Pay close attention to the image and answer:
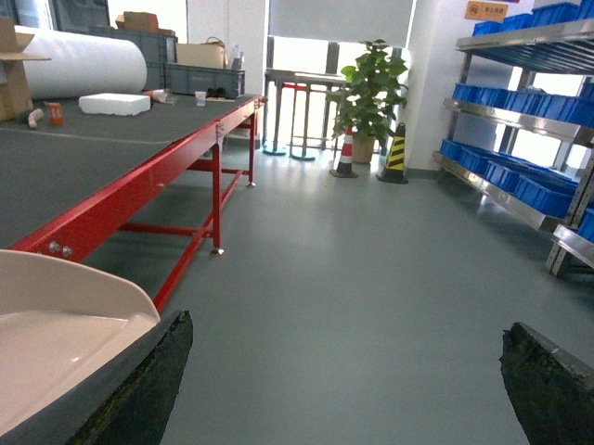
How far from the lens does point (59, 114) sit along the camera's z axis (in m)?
1.461

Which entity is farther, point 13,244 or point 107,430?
point 13,244

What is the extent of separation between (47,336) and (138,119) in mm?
1708

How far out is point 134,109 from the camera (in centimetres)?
181.9

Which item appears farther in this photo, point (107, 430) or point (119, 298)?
point (119, 298)

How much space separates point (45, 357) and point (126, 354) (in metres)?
0.226

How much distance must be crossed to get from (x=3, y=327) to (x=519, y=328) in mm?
327

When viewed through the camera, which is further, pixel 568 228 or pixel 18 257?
pixel 568 228

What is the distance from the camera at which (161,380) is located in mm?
83

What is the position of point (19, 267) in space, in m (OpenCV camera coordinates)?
(-0.216, 0.029, 0.281)

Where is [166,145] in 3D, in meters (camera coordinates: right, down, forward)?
(-0.490, -0.304, 1.324)

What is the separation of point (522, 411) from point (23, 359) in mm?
290

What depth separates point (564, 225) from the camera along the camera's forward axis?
2197 mm

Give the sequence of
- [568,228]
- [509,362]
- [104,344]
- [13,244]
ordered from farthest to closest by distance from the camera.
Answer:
[568,228], [13,244], [104,344], [509,362]

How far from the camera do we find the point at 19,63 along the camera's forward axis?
147.7 cm

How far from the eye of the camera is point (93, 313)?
11.40 inches

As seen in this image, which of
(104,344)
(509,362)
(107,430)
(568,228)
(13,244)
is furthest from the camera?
(568,228)

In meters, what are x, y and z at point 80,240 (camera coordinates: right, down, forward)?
(-0.465, 0.022, 0.769)

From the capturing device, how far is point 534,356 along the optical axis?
85mm

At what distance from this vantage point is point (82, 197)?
2.773ft

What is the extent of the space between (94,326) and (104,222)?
2.163 feet

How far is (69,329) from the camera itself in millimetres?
274

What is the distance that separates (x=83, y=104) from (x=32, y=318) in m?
1.817
